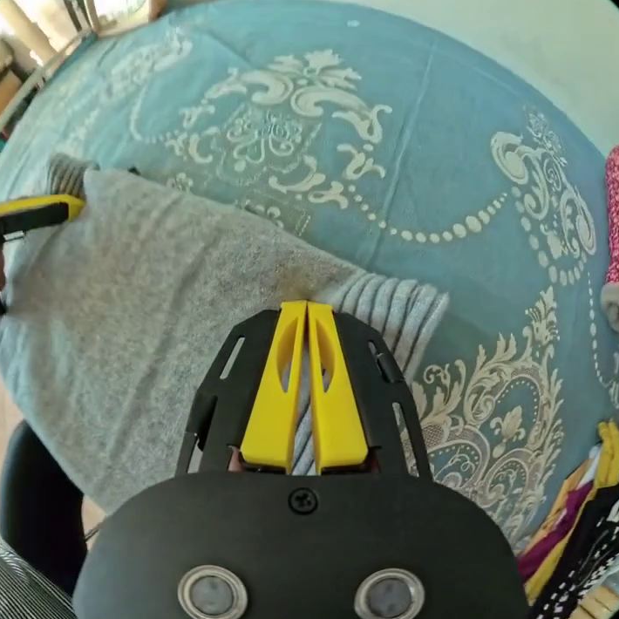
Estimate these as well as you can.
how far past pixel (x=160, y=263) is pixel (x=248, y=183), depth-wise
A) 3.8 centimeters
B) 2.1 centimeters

A)

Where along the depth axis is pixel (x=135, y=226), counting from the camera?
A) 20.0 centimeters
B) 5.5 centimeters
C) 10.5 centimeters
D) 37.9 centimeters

A)

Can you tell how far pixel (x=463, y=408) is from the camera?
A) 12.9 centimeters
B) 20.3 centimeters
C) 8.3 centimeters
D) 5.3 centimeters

B)

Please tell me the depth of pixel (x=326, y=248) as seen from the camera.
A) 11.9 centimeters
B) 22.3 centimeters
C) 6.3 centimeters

B)

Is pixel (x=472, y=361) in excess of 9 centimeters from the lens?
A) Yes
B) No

A)

